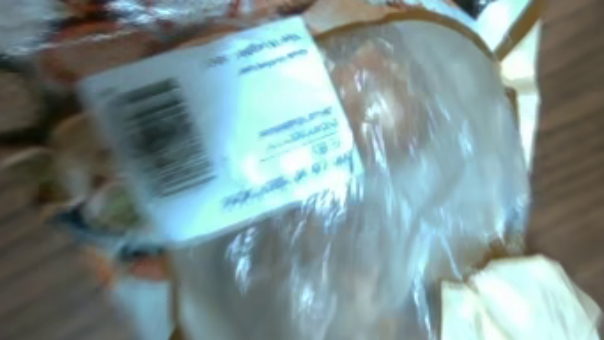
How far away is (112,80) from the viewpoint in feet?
0.384

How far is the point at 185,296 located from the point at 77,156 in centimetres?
3.8

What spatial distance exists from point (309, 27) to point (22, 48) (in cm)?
5.6

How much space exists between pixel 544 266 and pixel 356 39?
95 millimetres

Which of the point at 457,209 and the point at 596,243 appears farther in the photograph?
the point at 596,243

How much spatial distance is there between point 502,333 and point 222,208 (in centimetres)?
9.7

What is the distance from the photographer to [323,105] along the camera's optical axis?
0.422ft

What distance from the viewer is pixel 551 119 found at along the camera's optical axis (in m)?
0.193

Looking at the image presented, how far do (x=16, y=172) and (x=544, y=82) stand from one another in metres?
0.160

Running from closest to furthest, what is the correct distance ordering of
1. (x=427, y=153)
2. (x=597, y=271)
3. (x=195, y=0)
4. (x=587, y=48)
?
(x=195, y=0) → (x=427, y=153) → (x=587, y=48) → (x=597, y=271)

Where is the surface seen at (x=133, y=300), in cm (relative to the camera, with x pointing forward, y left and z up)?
(13.3, 3.7, -2.9)

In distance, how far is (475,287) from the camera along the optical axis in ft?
0.524

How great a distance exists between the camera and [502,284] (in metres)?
0.164

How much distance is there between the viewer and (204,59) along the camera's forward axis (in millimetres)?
121

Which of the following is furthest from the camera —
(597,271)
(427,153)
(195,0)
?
(597,271)

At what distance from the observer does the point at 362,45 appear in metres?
0.133

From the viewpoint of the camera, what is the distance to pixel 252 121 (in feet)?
0.403

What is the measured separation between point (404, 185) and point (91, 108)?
72mm

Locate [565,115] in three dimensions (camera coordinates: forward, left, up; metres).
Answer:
(0.195, -0.094, 0.019)

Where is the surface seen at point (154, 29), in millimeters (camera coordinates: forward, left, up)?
(121, 29, 28)

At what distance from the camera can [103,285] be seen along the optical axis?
6.33 inches

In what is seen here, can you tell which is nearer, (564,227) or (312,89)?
(312,89)
